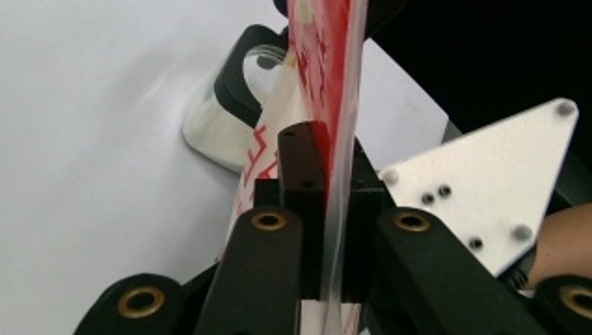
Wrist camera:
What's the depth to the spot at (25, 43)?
Roughly 26.3 cm.
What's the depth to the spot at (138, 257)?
Roughly 26.0 cm.
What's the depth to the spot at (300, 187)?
Roughly 8.5 cm.
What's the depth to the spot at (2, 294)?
Roughly 21.3 cm.
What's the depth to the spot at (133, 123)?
Roughly 28.8 cm.
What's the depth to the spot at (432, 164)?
Roughly 15.7 cm.
